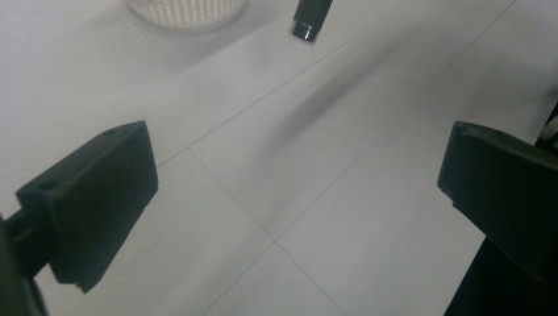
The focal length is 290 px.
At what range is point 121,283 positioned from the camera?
0.162 meters

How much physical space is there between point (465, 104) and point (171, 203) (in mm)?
285

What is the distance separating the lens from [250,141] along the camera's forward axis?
0.221m

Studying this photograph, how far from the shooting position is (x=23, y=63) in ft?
0.725

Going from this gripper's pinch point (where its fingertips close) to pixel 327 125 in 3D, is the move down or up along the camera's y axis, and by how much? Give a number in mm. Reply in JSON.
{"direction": "up", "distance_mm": 23}

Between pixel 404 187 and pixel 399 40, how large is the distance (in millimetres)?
181

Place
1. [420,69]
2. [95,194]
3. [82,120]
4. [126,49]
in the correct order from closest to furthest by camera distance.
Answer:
[95,194]
[82,120]
[126,49]
[420,69]

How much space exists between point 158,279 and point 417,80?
0.935 feet

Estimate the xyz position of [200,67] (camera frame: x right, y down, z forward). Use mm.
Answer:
(-68, -79, 249)

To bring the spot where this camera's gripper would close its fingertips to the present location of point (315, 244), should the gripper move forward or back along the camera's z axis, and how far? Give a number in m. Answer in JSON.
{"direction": "forward", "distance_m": 0.084}

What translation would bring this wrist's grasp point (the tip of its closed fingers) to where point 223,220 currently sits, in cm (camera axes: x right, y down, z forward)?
(-4.2, 4.6, 8.1)

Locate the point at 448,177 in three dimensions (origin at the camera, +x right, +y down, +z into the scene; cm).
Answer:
(5.1, 0.6, 8.5)

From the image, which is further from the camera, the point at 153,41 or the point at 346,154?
the point at 153,41

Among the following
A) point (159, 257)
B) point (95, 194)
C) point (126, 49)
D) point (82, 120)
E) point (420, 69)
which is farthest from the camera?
point (420, 69)

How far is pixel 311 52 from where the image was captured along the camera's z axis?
11.09 inches

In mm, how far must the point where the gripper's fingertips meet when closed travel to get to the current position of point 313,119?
139

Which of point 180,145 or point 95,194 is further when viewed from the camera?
point 180,145

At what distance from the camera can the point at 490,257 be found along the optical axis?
0.681ft

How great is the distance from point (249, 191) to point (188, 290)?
0.236 feet

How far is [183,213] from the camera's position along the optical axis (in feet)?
0.613

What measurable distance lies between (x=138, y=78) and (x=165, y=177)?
0.094m

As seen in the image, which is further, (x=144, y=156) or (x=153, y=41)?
(x=153, y=41)

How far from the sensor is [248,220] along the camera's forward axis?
19.2cm

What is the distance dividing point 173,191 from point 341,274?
12.4 cm

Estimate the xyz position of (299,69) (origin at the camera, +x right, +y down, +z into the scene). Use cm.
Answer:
(1.9, -8.4, 26.8)

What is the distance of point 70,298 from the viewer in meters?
0.155

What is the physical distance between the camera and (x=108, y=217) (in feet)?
0.220
